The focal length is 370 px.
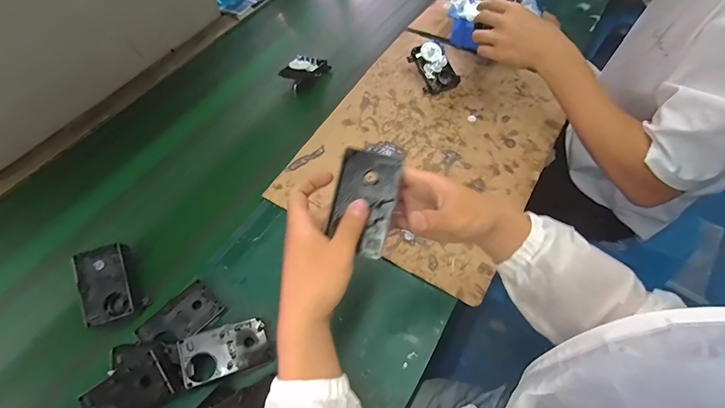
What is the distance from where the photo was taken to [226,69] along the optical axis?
3.107 ft

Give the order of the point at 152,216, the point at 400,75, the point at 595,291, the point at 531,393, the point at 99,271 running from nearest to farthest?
1. the point at 531,393
2. the point at 595,291
3. the point at 99,271
4. the point at 152,216
5. the point at 400,75

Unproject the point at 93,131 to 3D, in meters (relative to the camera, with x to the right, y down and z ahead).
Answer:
(-0.541, -0.146, 0.738)

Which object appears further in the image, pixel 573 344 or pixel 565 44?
pixel 565 44

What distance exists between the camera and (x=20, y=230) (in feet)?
2.299

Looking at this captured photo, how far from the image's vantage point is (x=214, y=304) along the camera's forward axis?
0.500 metres

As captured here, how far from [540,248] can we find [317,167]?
14.77 inches

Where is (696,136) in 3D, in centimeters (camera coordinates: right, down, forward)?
(41.8, -8.5, 45.9)

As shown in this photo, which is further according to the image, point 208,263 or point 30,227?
point 30,227

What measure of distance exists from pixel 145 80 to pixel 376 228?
2.390 ft

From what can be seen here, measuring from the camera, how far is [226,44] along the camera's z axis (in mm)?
942

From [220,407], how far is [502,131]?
0.600 metres

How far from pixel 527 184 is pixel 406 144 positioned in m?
0.214

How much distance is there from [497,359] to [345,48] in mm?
1130

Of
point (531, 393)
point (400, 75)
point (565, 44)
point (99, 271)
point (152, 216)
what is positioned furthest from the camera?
point (400, 75)

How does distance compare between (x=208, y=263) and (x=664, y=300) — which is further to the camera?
(x=208, y=263)

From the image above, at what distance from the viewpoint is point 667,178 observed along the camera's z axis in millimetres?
507

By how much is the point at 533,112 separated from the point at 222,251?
1.979 feet

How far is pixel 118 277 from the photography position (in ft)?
1.661

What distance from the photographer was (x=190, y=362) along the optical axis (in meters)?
0.442

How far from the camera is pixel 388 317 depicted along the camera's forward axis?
19.99 inches

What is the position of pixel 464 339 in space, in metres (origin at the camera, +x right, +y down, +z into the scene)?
(0.312, 0.413, 1.121)

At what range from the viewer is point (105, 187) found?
2.517 ft
